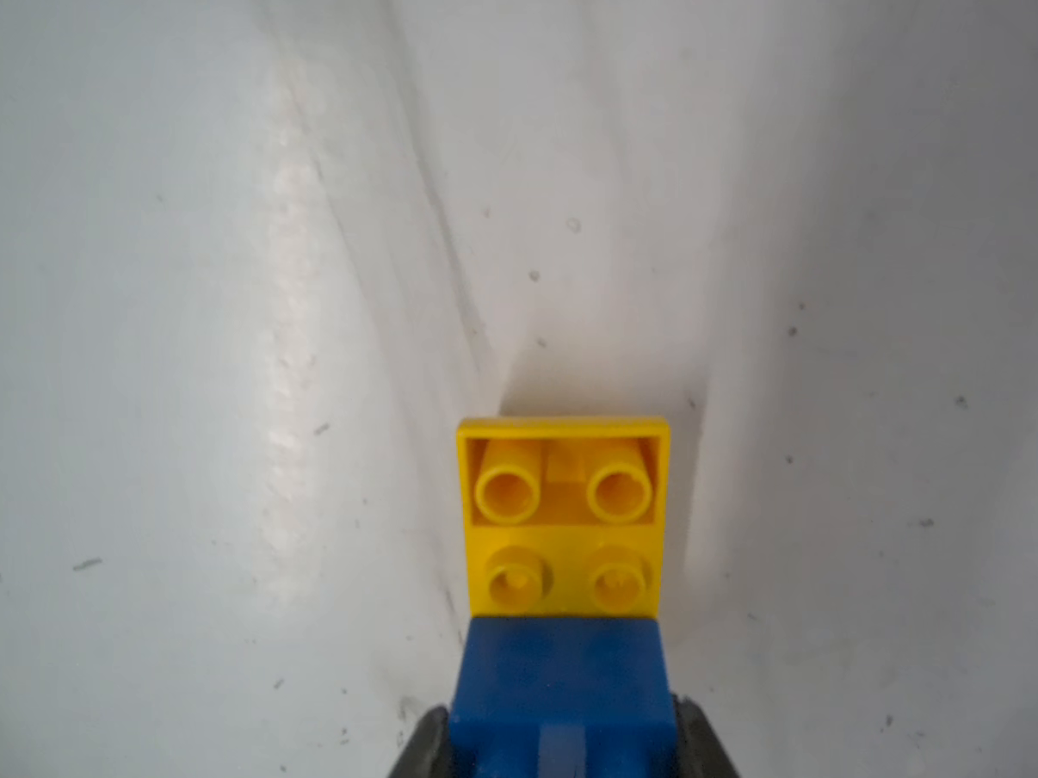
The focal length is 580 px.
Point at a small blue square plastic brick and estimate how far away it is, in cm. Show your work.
Pixel: (561, 714)
Endpoints: (456, 755), (673, 758)
Size in pixels = sqrt((673 - 456)^2 + (758 - 755)^2) = 217 px
Physical size: about 2.9 cm
Distance = focal length * physical size / size in pixels = 580 * 2.9 / 217 = 7.8 cm
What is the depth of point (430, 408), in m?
0.106
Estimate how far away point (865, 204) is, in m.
0.100
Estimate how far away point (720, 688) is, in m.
0.126
